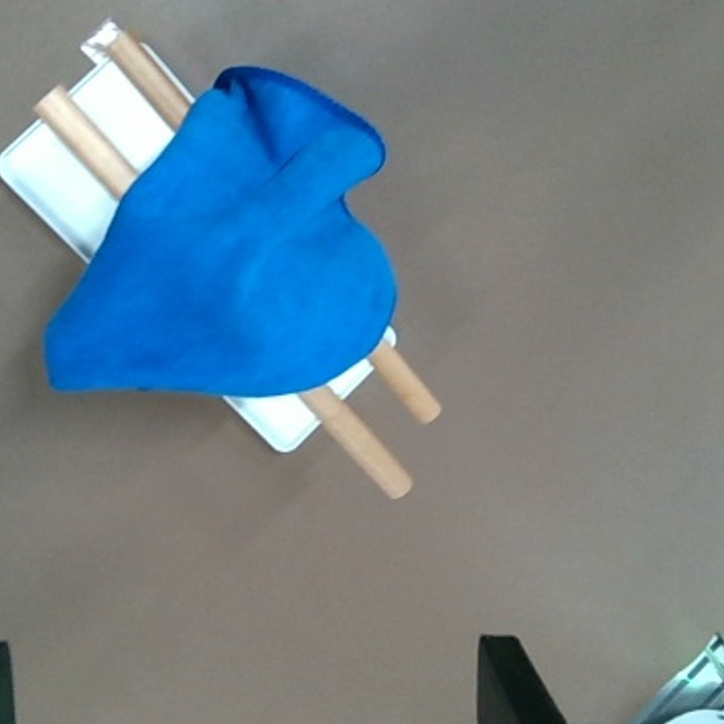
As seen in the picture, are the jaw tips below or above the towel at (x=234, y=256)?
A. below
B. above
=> A
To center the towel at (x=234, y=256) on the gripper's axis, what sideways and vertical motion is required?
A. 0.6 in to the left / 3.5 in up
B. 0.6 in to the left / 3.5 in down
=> A
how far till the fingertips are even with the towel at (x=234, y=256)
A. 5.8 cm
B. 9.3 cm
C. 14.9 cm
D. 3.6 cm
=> C
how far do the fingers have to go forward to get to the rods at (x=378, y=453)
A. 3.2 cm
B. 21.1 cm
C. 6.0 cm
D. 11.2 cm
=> B
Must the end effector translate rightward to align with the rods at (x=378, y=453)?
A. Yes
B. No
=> A
